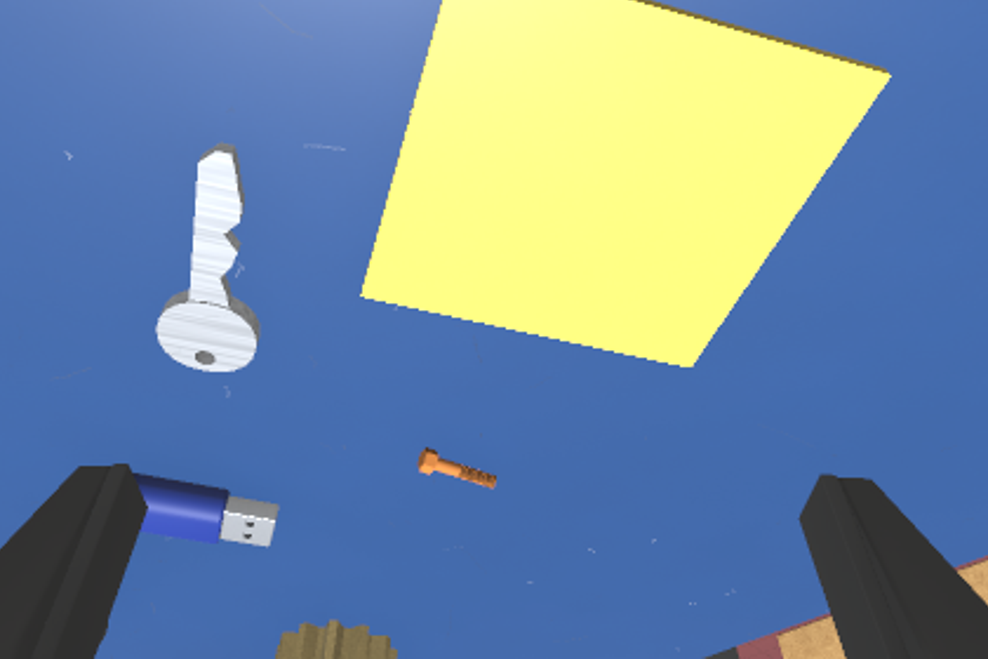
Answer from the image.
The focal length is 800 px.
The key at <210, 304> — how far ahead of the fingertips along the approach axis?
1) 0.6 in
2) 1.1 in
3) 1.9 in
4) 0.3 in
3
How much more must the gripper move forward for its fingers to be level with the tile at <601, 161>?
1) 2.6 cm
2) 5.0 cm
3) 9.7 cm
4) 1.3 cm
2
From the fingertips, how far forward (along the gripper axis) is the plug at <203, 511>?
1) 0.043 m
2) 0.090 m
1
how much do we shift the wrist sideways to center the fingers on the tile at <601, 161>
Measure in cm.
2.0 cm right
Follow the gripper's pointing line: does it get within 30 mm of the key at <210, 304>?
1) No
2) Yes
1
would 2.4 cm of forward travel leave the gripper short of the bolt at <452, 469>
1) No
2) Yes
2
